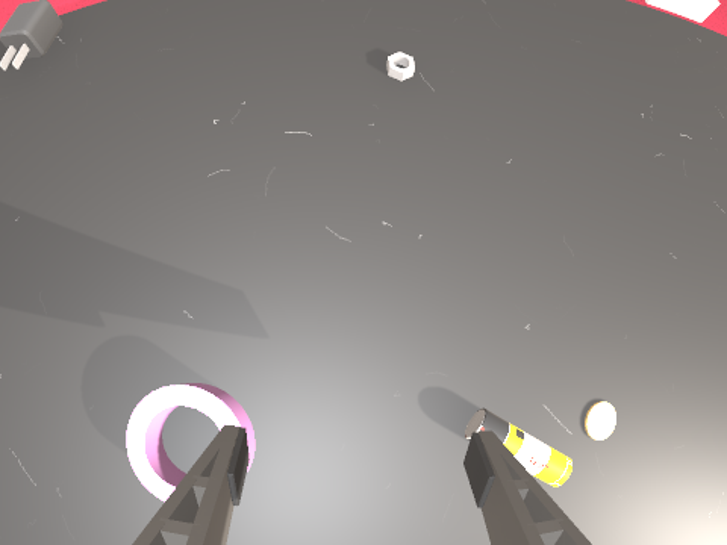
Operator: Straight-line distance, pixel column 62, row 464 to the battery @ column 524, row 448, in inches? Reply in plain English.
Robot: The vector from pixel column 62, row 464 to the battery @ column 524, row 448 has a length of 7.9 in.
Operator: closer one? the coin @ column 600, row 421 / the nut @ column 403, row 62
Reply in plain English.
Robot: Between the nut @ column 403, row 62 and the coin @ column 600, row 421, the nearer to the camera turns out to be the coin.
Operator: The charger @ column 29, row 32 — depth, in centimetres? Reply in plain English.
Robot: The camera is separated from the charger @ column 29, row 32 by 16.0 cm.
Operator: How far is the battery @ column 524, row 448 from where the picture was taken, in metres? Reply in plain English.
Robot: The z-distance from the camera to the battery @ column 524, row 448 is 0.150 m.
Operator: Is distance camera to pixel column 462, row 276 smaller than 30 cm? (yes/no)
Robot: Yes
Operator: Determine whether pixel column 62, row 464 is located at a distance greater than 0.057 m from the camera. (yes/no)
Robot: Yes
